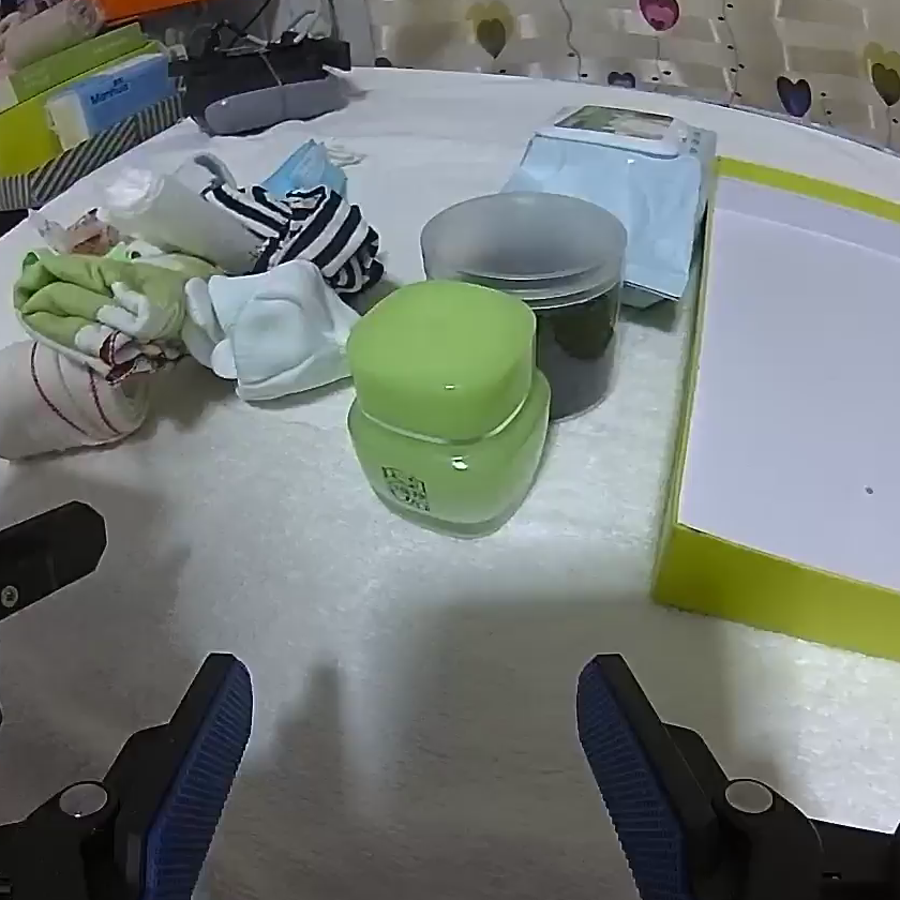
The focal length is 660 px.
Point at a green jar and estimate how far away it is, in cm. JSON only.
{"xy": [446, 416], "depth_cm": 16.4}
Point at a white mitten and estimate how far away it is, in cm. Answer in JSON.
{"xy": [280, 341], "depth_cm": 21.4}
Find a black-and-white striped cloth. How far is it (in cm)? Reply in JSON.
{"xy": [323, 239], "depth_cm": 23.3}
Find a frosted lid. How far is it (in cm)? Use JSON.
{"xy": [537, 287], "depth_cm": 18.6}
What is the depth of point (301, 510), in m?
0.21
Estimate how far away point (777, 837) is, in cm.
6.3
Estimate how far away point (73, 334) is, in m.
0.19
